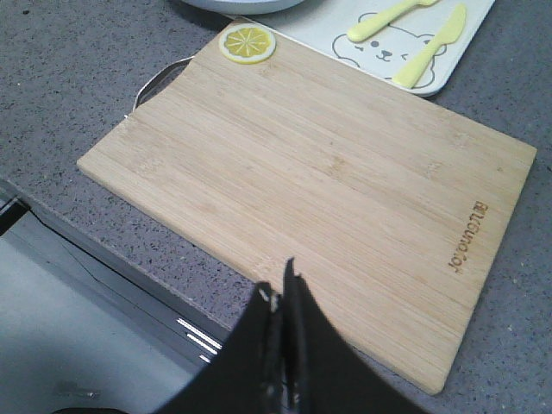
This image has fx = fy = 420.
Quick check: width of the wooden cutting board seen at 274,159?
~32.1 centimeters
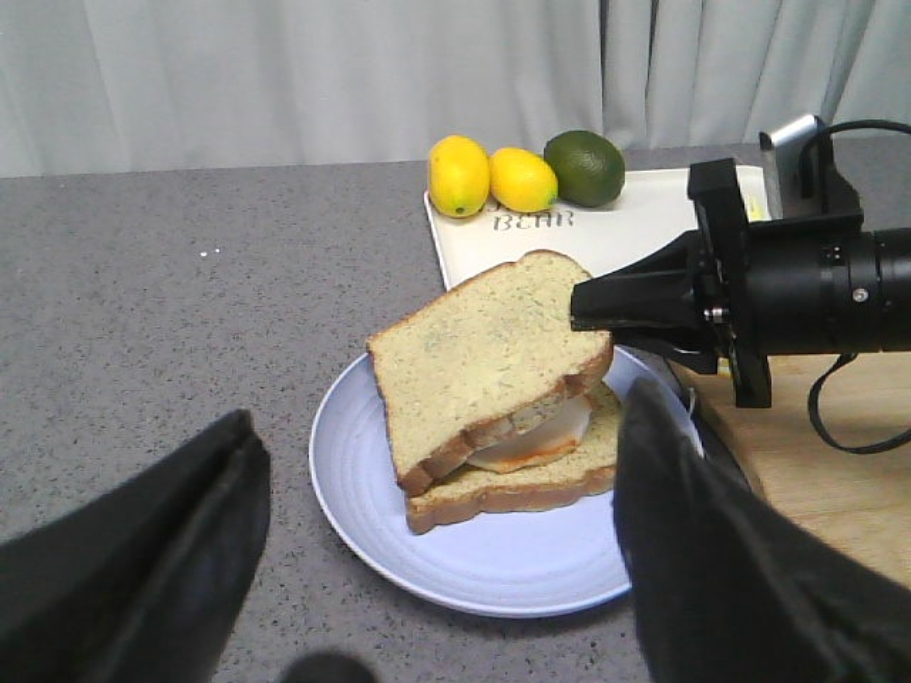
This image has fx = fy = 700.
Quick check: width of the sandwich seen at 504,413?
~12.7 centimeters
